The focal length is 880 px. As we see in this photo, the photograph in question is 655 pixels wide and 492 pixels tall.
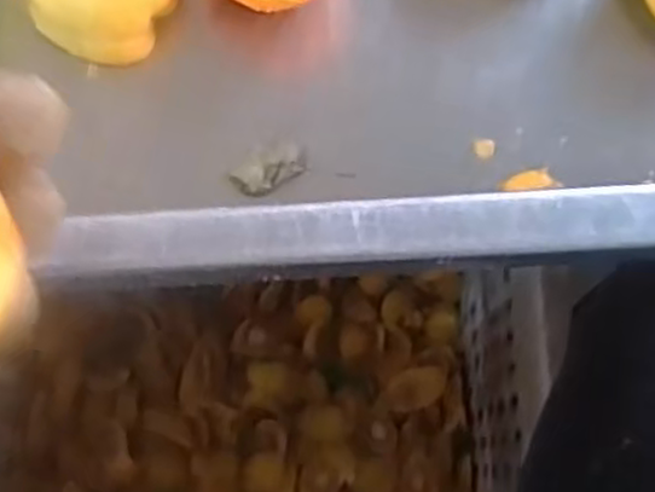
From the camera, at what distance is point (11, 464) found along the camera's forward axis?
0.615 meters

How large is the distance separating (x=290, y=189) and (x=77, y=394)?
342mm

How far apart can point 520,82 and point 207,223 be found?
0.496 ft

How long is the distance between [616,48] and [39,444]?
18.12 inches

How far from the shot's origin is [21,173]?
22.9cm

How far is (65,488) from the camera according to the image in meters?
0.600

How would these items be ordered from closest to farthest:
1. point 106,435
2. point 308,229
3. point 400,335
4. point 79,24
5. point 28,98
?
point 28,98, point 308,229, point 79,24, point 106,435, point 400,335

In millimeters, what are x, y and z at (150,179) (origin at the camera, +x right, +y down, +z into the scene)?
(-87, -33, 433)

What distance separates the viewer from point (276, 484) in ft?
1.998

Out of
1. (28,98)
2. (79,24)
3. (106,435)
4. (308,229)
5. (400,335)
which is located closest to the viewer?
(28,98)

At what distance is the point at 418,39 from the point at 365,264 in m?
0.123

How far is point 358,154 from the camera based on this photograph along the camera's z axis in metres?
0.356

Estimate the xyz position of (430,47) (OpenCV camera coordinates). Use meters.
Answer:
(0.044, -0.084, 0.367)

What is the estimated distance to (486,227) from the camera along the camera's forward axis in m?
0.291

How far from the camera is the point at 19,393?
62.7 cm

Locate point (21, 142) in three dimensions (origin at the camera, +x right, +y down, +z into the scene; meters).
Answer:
(-0.079, -0.027, 0.225)

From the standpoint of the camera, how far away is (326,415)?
0.647 metres

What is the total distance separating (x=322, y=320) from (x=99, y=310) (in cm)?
16.5

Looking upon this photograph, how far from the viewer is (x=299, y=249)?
28.7 centimetres

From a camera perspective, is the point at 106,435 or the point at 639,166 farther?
the point at 106,435

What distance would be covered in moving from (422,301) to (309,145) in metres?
0.355

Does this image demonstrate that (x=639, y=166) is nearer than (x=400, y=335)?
Yes

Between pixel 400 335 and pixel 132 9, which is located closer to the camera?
pixel 132 9
